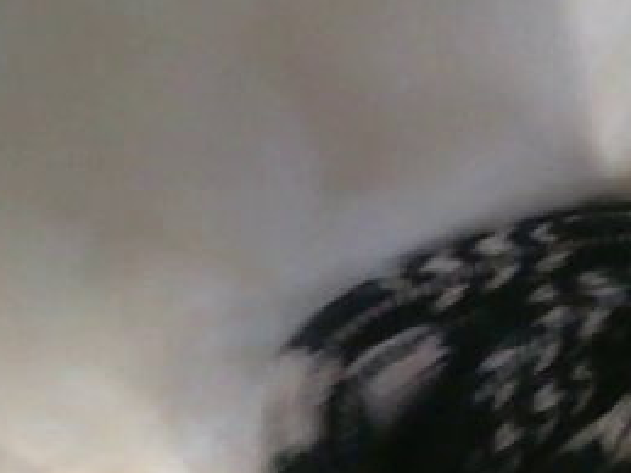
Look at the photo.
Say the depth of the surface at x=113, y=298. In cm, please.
The depth is 7.5 cm.
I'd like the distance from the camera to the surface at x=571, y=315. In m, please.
That's 0.084 m.
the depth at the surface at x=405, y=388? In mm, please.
83 mm, roughly.
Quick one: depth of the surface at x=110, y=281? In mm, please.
It's 73 mm away.
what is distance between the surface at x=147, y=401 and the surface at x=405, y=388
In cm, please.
They're about 2.3 cm apart.
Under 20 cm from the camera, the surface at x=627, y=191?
yes
